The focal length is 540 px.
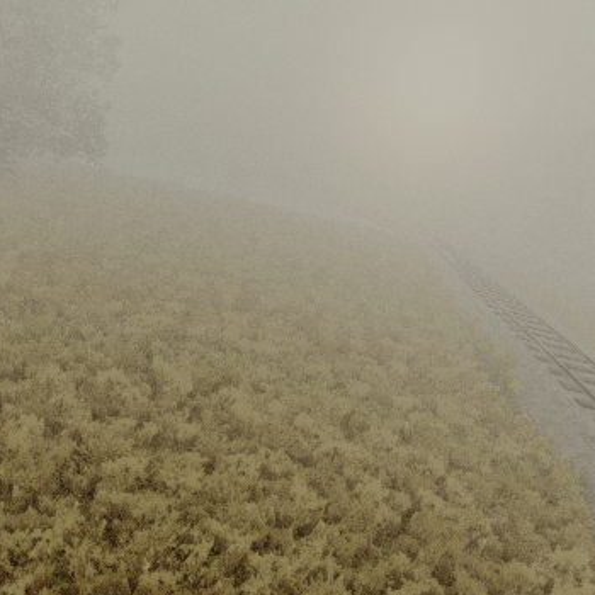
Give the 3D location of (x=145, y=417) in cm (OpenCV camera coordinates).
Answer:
(-276, 218, 951)

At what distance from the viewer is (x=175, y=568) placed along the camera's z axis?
20.6 feet

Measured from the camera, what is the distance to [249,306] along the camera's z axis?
16.9 metres

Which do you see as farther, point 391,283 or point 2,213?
point 391,283

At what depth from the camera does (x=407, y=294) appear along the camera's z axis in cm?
2484

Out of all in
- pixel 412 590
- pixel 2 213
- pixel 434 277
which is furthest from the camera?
pixel 434 277

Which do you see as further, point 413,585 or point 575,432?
point 575,432

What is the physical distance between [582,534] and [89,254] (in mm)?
15817

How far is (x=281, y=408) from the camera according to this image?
412 inches

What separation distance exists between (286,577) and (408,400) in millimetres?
7123

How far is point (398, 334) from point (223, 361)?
315 inches

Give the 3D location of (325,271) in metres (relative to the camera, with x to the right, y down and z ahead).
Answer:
(1.17, -1.11, 24.75)

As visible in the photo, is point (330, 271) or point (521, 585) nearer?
point (521, 585)

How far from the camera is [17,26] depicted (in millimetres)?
25245

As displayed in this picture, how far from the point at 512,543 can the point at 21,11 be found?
28678mm

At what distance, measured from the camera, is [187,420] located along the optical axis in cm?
991

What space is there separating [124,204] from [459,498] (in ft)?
82.9

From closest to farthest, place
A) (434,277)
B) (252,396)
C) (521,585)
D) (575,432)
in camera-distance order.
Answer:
(521,585), (252,396), (575,432), (434,277)

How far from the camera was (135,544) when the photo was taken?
5.64m

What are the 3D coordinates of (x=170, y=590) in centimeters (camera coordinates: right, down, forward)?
(-148, 341, 603)

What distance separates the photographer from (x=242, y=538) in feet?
21.4
